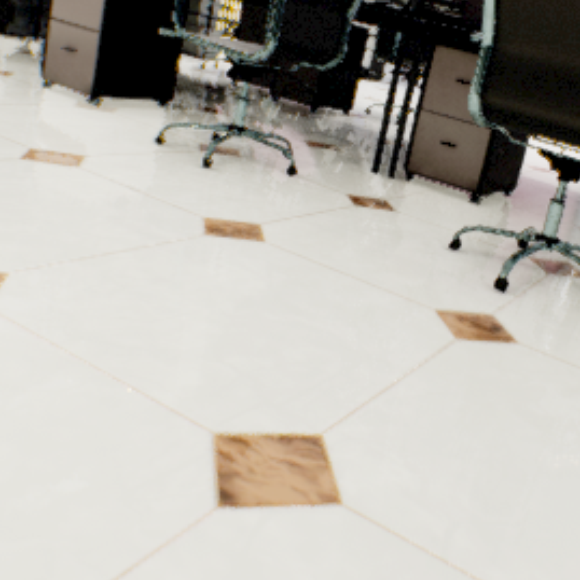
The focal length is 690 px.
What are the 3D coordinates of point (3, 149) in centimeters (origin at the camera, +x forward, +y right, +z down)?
(238, -87, -46)

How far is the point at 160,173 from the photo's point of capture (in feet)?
8.02

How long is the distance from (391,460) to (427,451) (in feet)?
0.23

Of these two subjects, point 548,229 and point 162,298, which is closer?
point 162,298

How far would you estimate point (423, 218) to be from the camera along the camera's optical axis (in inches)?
98.4

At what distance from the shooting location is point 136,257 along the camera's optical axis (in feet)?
5.58

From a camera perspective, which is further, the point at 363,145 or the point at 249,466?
the point at 363,145

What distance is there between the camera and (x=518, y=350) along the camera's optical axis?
1.53 meters

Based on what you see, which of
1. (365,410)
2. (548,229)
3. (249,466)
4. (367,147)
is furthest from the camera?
(367,147)

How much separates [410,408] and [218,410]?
323 mm

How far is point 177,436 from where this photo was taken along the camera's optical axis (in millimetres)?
1087

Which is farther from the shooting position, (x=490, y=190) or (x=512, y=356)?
(x=490, y=190)

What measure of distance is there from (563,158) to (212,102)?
2786mm

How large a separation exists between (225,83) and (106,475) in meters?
4.73

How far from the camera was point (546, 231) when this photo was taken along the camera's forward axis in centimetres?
202

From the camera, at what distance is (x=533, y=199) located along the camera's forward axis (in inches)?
129

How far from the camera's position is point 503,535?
3.15 ft

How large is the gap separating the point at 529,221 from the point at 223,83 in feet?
10.6

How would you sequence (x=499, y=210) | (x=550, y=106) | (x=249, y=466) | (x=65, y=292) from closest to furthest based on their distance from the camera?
1. (x=249, y=466)
2. (x=65, y=292)
3. (x=550, y=106)
4. (x=499, y=210)

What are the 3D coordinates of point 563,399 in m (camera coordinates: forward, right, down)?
(1.34, 0.55, 0.22)

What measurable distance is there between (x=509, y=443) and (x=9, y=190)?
4.81 ft

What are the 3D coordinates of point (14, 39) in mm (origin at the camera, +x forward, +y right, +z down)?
(5212, -1890, -1806)

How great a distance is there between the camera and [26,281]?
59.0 inches
